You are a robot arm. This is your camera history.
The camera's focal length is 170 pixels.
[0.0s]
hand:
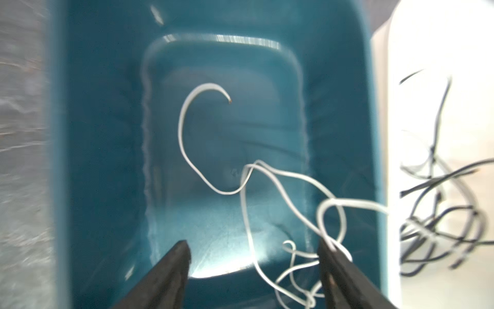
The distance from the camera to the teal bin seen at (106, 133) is 96 mm.
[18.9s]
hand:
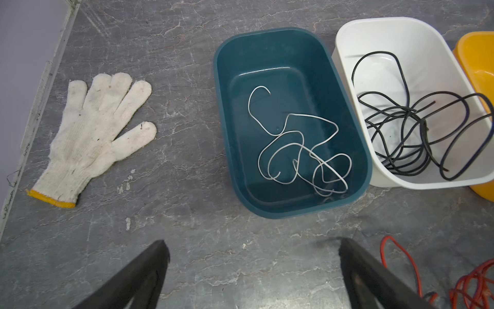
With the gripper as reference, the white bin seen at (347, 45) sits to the right.
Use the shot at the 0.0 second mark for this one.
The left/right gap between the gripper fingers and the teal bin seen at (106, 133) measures 79 mm left.
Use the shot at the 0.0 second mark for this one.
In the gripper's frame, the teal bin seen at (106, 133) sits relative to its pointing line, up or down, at 53 mm up.
